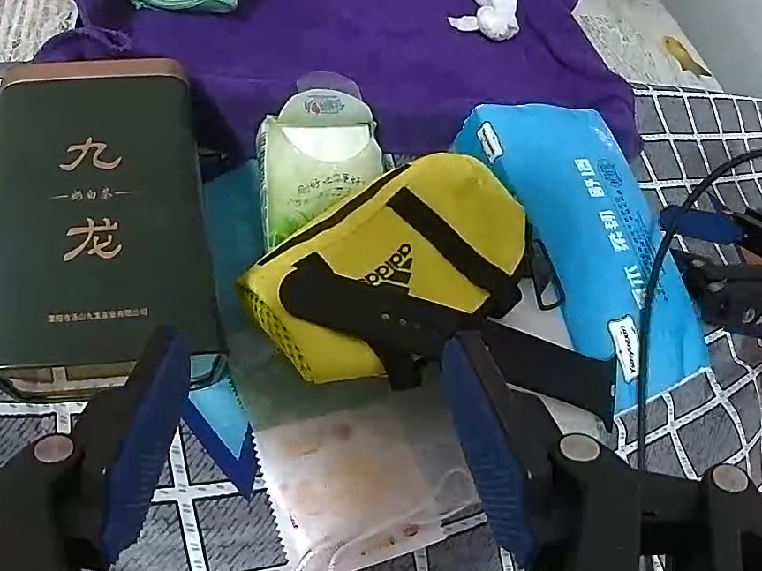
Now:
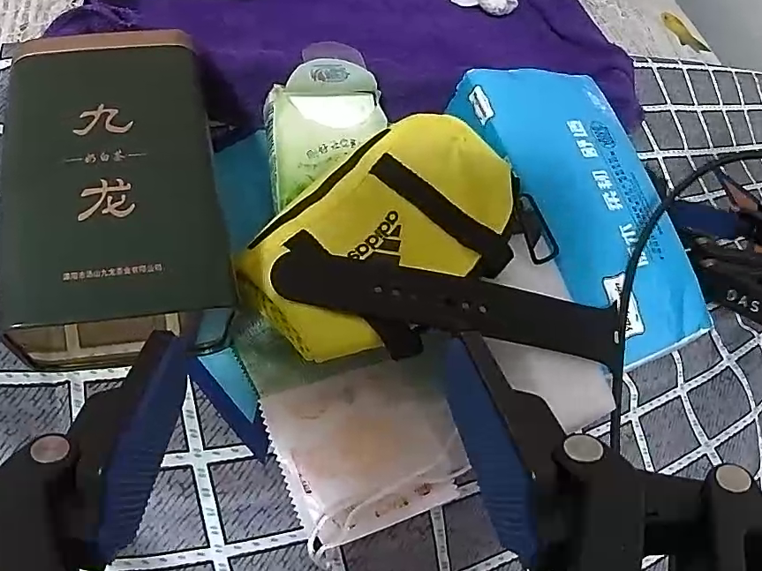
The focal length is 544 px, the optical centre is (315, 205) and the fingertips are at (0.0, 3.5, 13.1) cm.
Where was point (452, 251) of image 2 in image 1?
[462, 287]
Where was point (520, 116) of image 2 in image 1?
[528, 153]
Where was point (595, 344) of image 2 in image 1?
[592, 394]
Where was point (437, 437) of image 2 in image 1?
[426, 480]
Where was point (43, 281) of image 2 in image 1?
[28, 321]
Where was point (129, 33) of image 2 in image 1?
[119, 62]
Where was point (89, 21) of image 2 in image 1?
[81, 44]
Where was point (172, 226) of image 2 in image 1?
[157, 269]
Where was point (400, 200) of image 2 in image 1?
[413, 233]
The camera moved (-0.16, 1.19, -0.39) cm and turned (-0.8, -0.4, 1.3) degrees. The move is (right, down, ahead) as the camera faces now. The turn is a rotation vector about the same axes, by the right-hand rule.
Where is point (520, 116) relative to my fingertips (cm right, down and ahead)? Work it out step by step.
Same point in image 1: (528, 153)
Lens distortion: too large to triangulate
Depth ≈ 24.0 cm
Right of the camera ≈ 9.6 cm
Down from the camera ≈ -4.2 cm
From the fingertips = (right, down, depth) - fingertips = (9.6, -4.2, 24.0) - (0.0, 3.5, 13.1) = (9.6, -7.7, 10.9) cm
Would the fingertips close on that exact spot? no
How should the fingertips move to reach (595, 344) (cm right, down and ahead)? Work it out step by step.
Same point in image 1: (592, 394)
Lens distortion: too large to triangulate
Depth ≈ 18.0 cm
Right of the camera ≈ 10.5 cm
Down from the camera ≈ 5.2 cm
From the fingertips = (right, down, depth) - fingertips = (10.5, 5.2, 18.0) - (0.0, 3.5, 13.1) = (10.5, 1.7, 4.9) cm
Would the fingertips close on that exact spot? no
